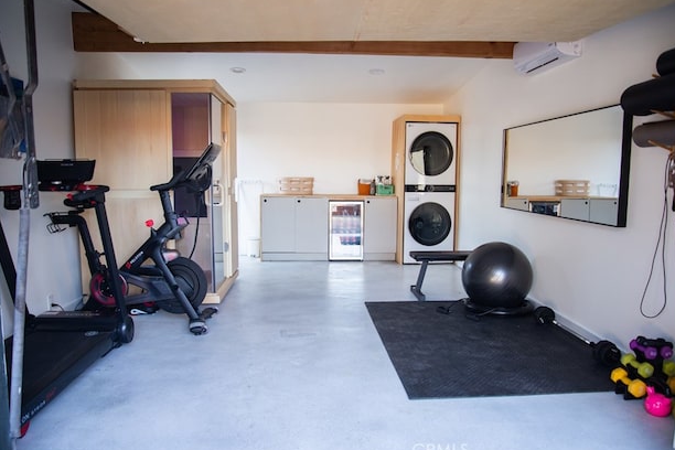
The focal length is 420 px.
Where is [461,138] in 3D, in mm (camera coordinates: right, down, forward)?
(1742, -1216, 5977)

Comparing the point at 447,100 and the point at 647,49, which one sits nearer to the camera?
the point at 647,49

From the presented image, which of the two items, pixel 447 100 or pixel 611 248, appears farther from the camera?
pixel 447 100

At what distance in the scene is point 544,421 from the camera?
221 centimetres

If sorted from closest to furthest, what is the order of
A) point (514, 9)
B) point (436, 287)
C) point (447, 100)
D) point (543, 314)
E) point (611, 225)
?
point (514, 9) < point (611, 225) < point (543, 314) < point (436, 287) < point (447, 100)

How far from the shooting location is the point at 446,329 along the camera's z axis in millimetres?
3504

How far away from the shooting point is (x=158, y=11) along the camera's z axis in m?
2.45

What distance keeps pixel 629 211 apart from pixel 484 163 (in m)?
2.44

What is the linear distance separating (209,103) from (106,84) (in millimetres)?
906

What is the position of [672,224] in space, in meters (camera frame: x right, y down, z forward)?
(1.96, 0.00, 2.50)

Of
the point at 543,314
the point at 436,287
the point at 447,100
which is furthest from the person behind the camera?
the point at 447,100

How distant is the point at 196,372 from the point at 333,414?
3.26ft

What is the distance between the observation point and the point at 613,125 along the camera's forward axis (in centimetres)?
293

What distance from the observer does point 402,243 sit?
618 cm

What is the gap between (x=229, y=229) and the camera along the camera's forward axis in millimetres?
4647

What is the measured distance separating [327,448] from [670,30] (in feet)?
9.91

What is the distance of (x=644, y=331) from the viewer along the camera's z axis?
8.91 ft

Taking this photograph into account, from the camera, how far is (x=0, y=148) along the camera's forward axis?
1744 mm

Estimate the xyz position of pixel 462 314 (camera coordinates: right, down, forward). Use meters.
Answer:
(1.14, 0.82, 3.87)

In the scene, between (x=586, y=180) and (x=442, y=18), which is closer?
(x=442, y=18)

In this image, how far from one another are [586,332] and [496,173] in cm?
210

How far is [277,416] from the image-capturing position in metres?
2.24

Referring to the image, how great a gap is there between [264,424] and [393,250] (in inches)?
175
